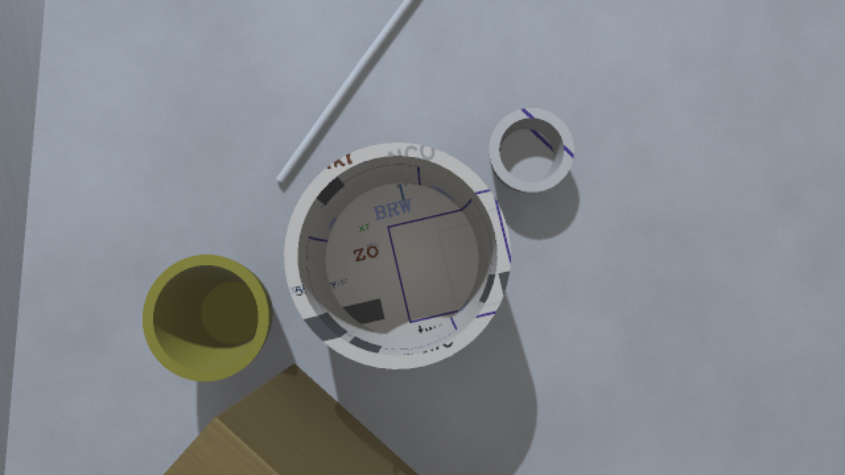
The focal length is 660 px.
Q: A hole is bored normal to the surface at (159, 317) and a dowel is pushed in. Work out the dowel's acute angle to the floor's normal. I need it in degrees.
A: 82
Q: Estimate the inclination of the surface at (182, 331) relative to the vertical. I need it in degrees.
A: 12
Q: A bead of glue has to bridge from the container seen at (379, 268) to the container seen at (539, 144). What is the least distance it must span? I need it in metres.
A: 0.013
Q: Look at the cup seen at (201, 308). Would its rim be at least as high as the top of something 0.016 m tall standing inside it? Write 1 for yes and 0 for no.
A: 1
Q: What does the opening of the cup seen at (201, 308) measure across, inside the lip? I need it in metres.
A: 0.039
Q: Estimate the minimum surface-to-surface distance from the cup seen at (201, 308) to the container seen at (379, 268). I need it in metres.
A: 0.012
